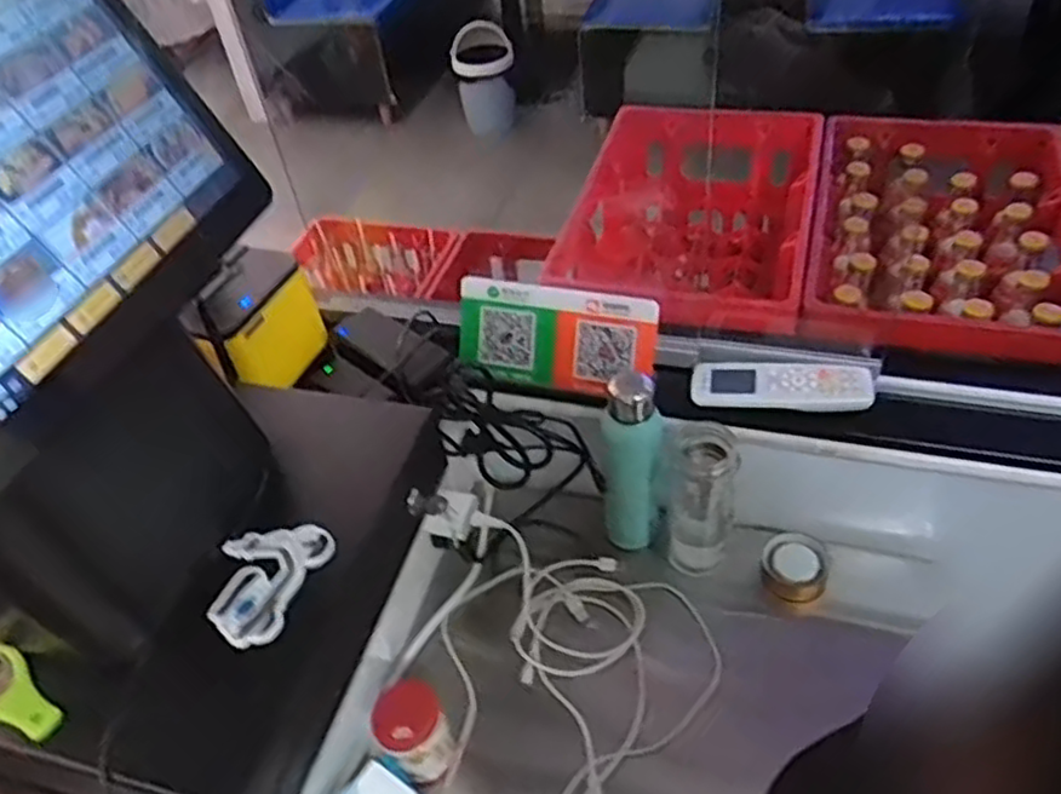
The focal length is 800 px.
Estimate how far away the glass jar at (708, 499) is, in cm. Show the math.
Edges: (707, 422), (698, 574)
Actual span across the view ≈ 15.2 cm
Span in pixels = √((707 − 698)² + (574 − 422)²) = 152 px
Distance = focal length × actual span ÷ span in pixels = 800 × 15.2 ÷ 152 = 80.0 cm
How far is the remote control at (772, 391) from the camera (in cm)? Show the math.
Edges: (690, 387), (875, 387)
Actual span across the view ≈ 17.6 cm
Span in pixels = 875 − 690 = 185 px
Distance = focal length × actual span ÷ span in pixels = 800 × 17.6 ÷ 185 = 76.1 cm
